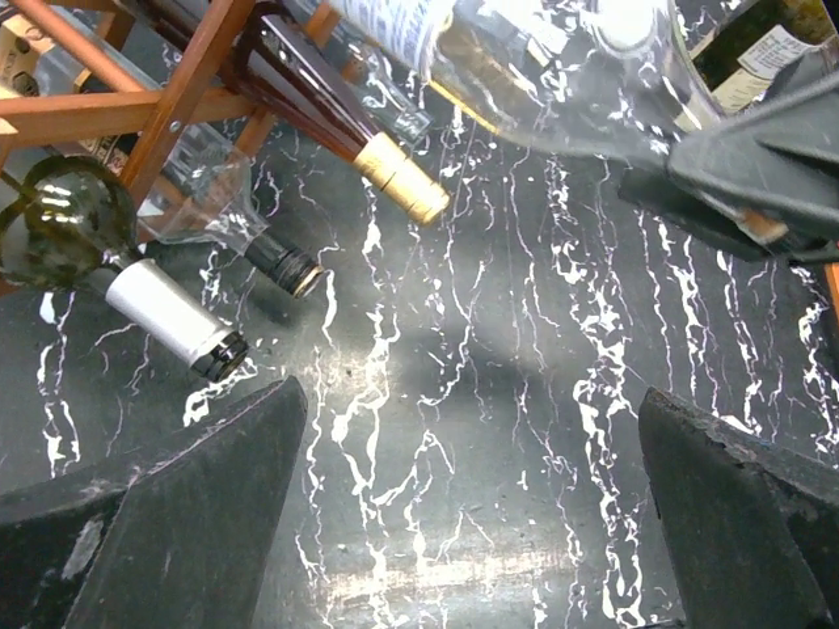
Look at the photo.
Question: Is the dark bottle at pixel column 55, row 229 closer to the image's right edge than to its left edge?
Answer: no

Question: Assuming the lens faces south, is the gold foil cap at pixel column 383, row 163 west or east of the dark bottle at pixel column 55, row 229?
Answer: west

